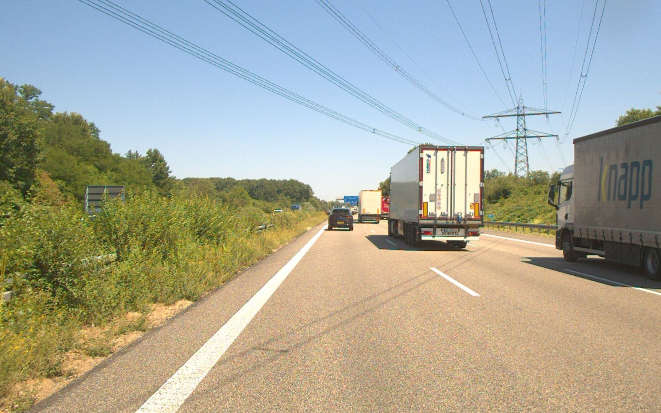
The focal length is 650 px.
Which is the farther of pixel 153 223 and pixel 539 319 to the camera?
pixel 153 223

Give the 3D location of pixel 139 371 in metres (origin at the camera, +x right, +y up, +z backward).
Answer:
(-1.81, -1.49, -6.25)

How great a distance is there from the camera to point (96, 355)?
684 centimetres

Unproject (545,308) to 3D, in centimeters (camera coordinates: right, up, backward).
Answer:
(342, -156, -1021)

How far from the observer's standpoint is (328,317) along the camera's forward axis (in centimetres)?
927

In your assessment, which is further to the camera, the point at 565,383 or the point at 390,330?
the point at 390,330

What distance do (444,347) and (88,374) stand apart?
12.3 ft

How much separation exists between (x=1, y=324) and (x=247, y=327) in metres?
3.18

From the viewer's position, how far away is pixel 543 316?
9.51 meters

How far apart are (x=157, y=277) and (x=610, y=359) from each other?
7.09 metres

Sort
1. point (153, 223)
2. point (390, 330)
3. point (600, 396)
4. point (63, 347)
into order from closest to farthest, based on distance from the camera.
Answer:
point (600, 396) → point (63, 347) → point (390, 330) → point (153, 223)

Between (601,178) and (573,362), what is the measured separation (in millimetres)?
12774

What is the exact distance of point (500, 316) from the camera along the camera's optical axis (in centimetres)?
940

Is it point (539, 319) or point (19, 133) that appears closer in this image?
point (539, 319)

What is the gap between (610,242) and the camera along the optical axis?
60.2 feet

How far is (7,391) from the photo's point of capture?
504cm

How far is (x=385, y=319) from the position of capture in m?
9.16

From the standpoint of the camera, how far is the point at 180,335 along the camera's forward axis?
26.4 feet

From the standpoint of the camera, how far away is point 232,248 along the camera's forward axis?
1665 centimetres

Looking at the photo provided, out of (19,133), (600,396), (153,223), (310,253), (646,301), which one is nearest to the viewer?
(600,396)

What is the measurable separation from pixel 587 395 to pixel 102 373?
4.37 meters

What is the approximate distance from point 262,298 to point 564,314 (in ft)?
16.4

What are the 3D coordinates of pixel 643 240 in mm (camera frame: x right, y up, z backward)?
(7627, -777, -15542)
